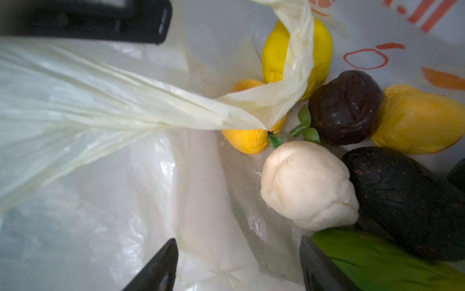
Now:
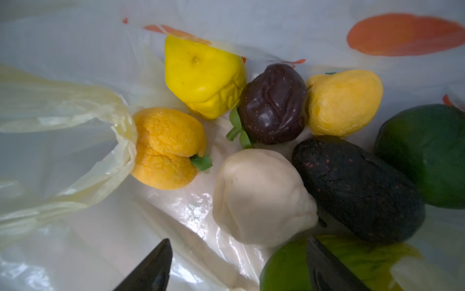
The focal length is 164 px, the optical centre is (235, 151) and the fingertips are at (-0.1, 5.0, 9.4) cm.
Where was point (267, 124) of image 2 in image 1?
[339, 122]
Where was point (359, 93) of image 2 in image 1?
[438, 115]
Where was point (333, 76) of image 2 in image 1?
[414, 91]
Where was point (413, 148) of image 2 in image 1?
out of view
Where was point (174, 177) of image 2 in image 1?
[253, 141]
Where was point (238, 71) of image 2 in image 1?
[325, 63]
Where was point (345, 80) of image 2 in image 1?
[425, 99]
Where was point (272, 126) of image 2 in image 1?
[346, 123]
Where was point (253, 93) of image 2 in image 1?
[328, 93]
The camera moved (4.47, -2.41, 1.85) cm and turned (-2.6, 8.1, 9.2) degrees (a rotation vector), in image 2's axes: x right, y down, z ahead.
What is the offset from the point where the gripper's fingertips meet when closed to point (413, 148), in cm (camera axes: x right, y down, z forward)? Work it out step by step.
Same point in image 1: out of view, so can't triangulate
Depth by eye ≈ 10.8 cm
Right of the camera = (x - centre x) × depth / focal length = (413 - 235) × 10.8 / 164 = 11.7 cm
Down from the camera = (y - centre y) × depth / focal length = (148 - 151) × 10.8 / 164 = -0.2 cm
From the fingertips = (right, down, depth) - fingertips = (11.7, -0.2, 10.8) - (-0.1, 5.0, 9.4) = (11.8, -5.2, 1.4) cm
Would the fingertips close on that exact spot? no
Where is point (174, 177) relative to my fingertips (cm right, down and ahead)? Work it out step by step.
Same point in image 1: (253, 141)
Lens distortion: small
Corrected for the turn = (253, 141) rotated by (2.6, -8.1, -9.2) degrees = (227, 133)
Parallax in x = 227 - 174 = 53 px
Pixels from centre = 227 - 235 = -8 px
Depth = (focal length × move right - pixels from centre × move ahead) / parallax = (164 × 4.47 - (-8) × 1.85) / 53 = (733.08 - (-14.8)) / 53 = 747.88 / 53 = 14.1 cm
Right of the camera = (x - centre x) × depth / focal length = (174 - 235) × 14.1 / 164 = -5.2 cm
Down from the camera = (y - centre y) × depth / focal length = (177 - 151) × 14.1 / 164 = 2.2 cm
From the fingertips = (right, down, depth) - fingertips = (-5.2, 2.2, 14.1) - (-0.1, 5.0, 9.4) = (-5.1, -2.8, 4.7) cm
Would the fingertips close on that exact spot? no
